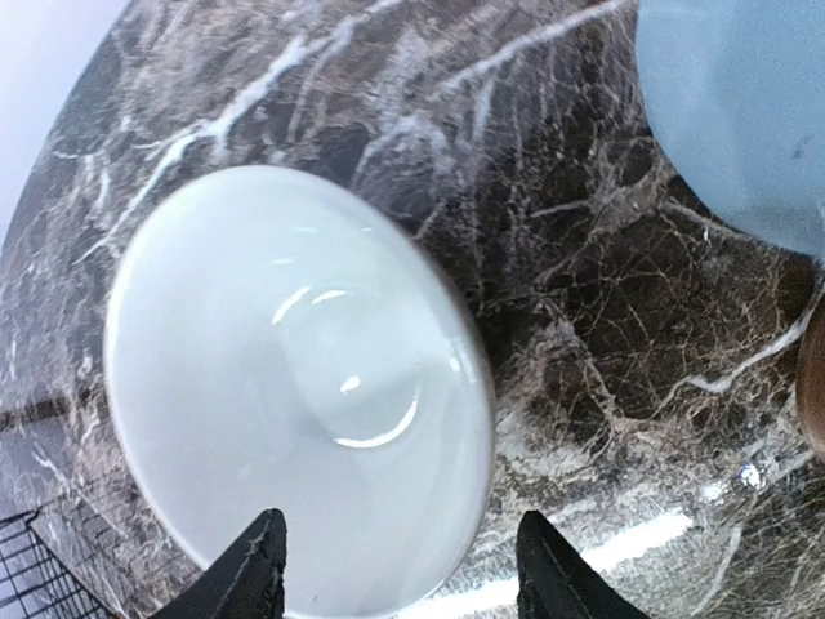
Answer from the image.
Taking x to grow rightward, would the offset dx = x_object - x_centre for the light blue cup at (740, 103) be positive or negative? positive
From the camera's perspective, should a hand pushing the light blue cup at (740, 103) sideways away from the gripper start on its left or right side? left
